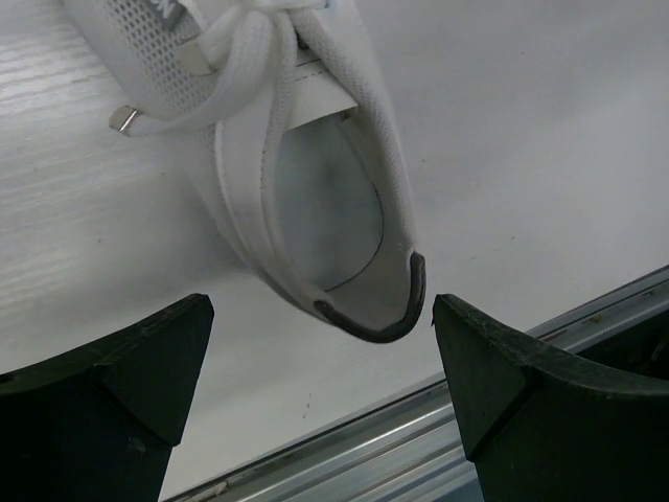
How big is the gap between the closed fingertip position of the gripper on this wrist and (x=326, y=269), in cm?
6.6

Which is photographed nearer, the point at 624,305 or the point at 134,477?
the point at 134,477

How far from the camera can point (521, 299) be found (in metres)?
0.277

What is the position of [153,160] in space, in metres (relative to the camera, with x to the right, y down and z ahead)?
(-0.076, -0.040, 0.168)

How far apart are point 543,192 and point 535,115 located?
1.91 inches

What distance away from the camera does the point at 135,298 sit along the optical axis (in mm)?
184

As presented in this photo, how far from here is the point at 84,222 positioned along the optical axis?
166 mm

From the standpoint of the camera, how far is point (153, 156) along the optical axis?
0.549 ft

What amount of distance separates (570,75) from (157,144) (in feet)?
0.726

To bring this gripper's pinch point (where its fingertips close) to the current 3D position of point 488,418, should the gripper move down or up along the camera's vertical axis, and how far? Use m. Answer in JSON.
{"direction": "down", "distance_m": 0.023}

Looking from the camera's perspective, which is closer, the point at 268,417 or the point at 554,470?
the point at 554,470

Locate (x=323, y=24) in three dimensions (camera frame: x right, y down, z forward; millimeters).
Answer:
(-3, -57, 100)

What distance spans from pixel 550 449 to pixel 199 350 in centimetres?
10.9

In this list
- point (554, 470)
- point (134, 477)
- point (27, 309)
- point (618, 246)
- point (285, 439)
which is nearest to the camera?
point (554, 470)

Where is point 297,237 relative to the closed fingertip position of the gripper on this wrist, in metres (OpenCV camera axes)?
(-0.014, -0.026, 0.053)

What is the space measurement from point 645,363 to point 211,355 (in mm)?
365

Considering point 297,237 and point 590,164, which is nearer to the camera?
point 297,237

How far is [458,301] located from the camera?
0.434 feet

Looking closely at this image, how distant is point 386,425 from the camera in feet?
0.891

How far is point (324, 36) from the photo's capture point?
102 mm

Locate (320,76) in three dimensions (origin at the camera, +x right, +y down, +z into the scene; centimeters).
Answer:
(-0.5, -4.9, 11.0)

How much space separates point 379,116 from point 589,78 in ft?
0.601

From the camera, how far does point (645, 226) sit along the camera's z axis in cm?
29.8

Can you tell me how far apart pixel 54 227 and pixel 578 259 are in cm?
30.8

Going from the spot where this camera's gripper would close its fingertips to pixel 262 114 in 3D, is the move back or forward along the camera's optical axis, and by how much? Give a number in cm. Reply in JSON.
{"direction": "back", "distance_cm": 4.1}

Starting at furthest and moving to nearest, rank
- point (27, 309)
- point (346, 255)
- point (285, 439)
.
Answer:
point (285, 439) > point (346, 255) > point (27, 309)

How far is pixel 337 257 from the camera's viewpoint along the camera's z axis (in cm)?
21.4
